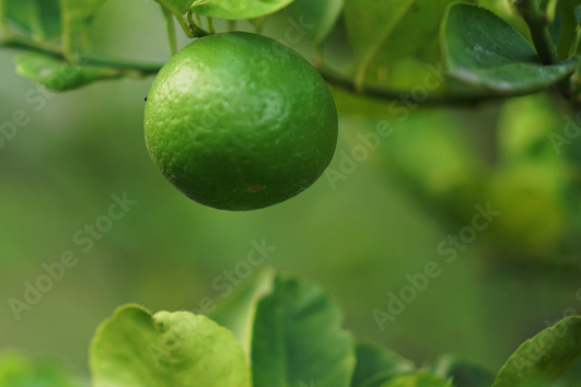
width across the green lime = 4.4cm.
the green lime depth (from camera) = 25.4cm.
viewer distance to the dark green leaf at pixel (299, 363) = 28.5cm.
